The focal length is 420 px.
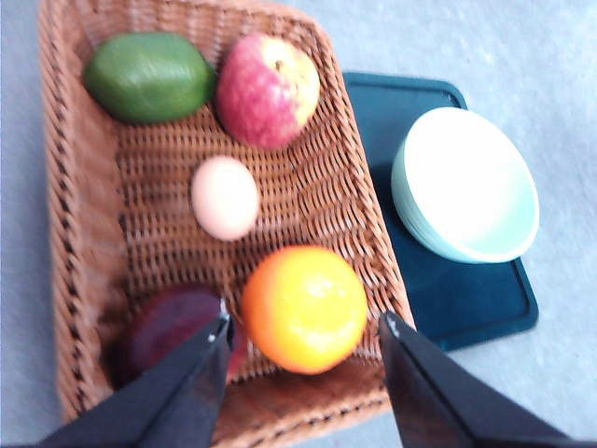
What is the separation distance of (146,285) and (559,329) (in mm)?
383

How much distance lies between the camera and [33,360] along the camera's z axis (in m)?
0.24

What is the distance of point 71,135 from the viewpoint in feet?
0.75

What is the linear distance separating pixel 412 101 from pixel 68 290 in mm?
362

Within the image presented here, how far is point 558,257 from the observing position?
0.46 metres

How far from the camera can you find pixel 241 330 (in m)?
0.23

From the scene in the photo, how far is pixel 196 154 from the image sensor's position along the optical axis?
0.31 meters

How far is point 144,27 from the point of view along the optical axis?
0.30 m

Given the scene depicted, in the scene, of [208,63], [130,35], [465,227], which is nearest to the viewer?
[130,35]

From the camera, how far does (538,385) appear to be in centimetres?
38.4

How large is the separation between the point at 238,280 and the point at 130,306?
0.07 meters

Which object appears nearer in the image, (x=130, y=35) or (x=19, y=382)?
(x=19, y=382)

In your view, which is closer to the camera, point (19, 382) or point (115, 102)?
point (19, 382)

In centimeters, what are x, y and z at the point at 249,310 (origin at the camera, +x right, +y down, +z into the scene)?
(-3.6, 5.2, 25.2)

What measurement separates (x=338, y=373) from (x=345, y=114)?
0.18 metres

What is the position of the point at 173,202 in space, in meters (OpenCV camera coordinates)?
(-0.095, -0.015, 0.294)

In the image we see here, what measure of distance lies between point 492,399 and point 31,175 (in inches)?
11.56

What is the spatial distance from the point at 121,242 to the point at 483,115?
0.41m

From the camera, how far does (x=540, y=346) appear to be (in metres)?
0.40

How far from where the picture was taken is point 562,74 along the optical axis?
0.59m

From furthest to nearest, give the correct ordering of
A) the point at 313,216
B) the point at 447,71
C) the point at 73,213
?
the point at 447,71
the point at 313,216
the point at 73,213

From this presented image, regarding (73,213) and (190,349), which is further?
(73,213)

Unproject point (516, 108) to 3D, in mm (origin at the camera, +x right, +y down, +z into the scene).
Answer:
(249, -139, 515)
